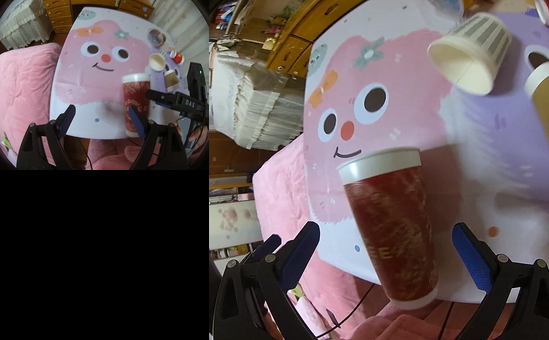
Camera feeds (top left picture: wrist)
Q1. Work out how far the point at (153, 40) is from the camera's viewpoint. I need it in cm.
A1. approx. 28.5 centimeters

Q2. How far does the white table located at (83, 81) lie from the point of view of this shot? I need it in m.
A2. approx. 0.224 meters

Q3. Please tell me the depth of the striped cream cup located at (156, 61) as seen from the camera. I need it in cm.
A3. approx. 25.0 centimeters

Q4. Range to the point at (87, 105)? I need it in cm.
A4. approx. 21.3 centimeters

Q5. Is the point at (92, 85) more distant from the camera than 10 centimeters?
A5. yes

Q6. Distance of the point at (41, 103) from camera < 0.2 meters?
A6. no

